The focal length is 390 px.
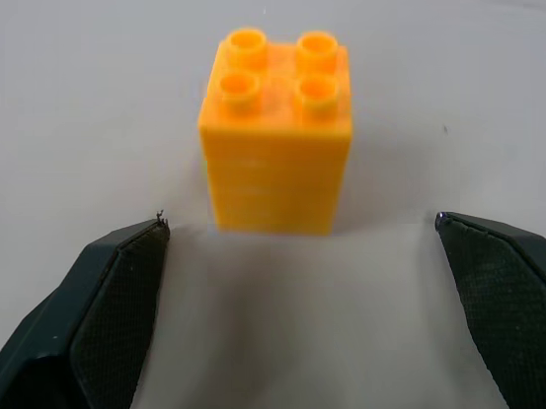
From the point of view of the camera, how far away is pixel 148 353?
0.276 feet

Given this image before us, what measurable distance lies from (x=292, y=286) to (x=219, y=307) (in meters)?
0.018

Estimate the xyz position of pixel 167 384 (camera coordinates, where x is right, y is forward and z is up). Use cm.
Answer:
(-2.2, 8.1, -3.8)

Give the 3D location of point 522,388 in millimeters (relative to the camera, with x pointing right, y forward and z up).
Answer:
(43, 65, -32)

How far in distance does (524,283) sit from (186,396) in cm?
6.8

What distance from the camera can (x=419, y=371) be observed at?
0.277ft

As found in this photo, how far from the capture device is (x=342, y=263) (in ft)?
0.321

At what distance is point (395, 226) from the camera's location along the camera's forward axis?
104 mm

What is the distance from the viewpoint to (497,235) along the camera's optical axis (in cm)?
7.6

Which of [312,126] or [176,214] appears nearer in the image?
[312,126]

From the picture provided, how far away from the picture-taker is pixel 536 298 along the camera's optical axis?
0.210 ft

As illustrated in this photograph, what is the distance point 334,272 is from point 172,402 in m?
0.047

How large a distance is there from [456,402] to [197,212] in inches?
2.95

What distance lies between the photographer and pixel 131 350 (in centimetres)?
7.0

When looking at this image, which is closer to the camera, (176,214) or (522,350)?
(522,350)

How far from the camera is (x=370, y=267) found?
3.84 inches

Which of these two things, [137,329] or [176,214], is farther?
[176,214]

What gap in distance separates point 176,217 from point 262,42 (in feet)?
0.162

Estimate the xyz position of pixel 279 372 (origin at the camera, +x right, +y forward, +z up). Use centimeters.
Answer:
(0.1, 8.3, -3.6)

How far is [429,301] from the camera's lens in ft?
0.307
